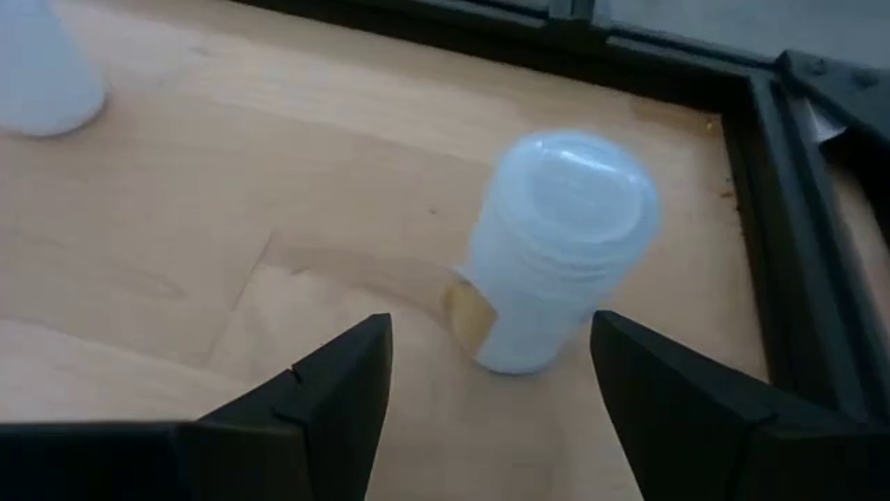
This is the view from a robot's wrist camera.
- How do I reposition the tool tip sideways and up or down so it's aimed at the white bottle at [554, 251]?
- Jog 1 cm right and 3 cm up.
